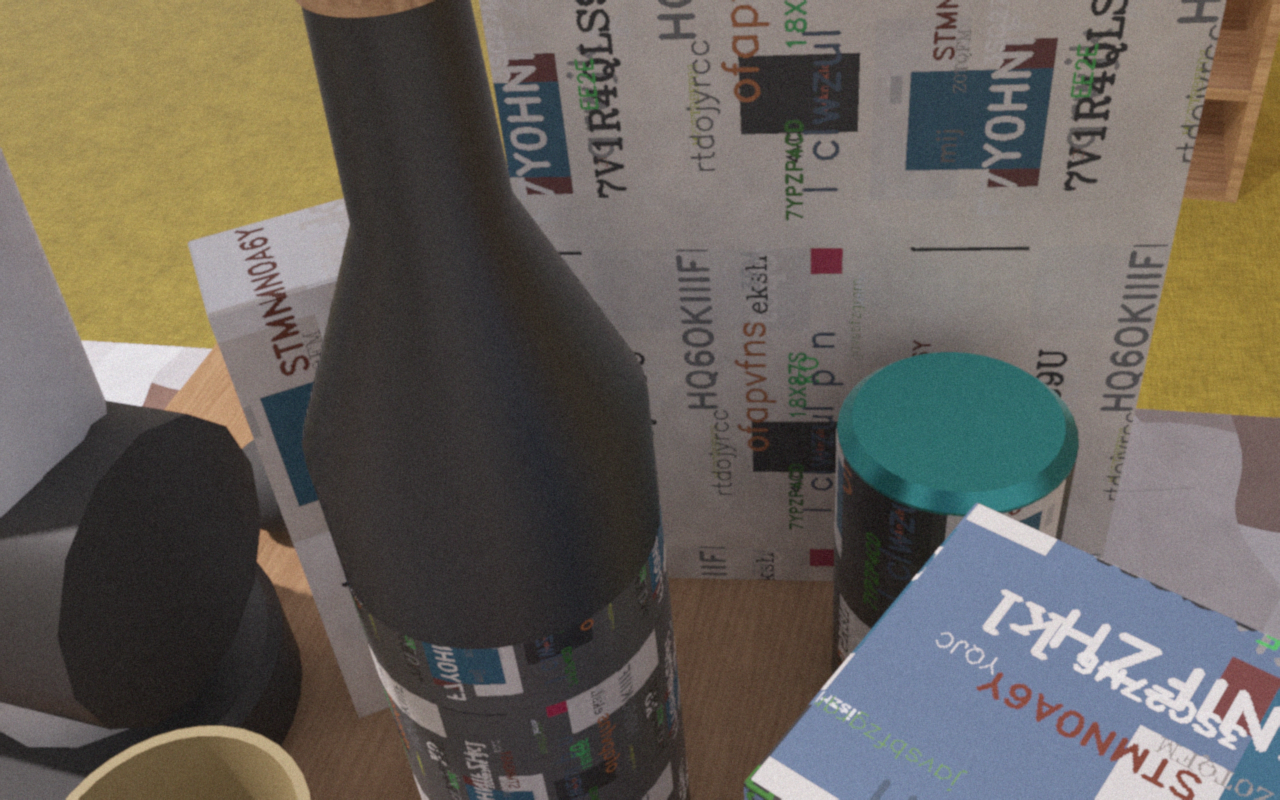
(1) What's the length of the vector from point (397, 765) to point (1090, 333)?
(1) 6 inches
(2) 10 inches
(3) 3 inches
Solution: 2
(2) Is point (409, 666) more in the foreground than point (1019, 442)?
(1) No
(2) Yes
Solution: 2
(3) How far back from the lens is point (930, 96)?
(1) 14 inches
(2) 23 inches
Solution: 1
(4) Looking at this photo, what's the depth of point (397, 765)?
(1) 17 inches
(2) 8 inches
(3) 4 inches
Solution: 1
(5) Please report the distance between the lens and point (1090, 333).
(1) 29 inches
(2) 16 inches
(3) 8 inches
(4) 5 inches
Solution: 2
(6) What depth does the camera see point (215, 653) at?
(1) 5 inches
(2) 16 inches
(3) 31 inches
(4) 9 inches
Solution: 2
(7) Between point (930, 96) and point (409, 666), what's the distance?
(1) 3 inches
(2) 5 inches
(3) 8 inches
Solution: 3
